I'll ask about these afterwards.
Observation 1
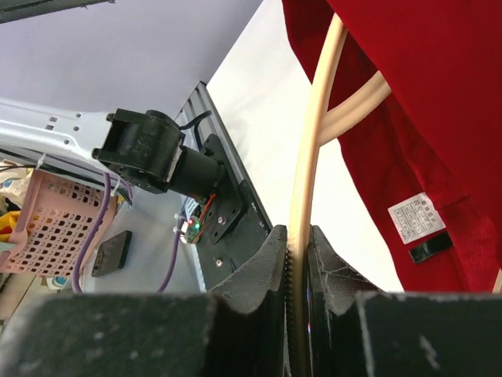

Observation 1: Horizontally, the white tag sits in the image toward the right.
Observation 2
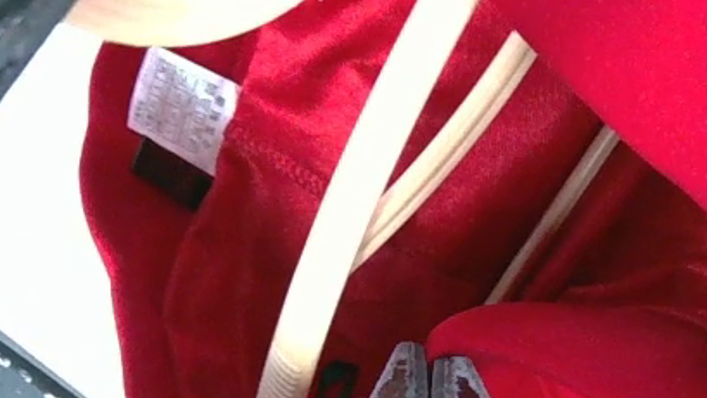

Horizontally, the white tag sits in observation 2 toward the left.
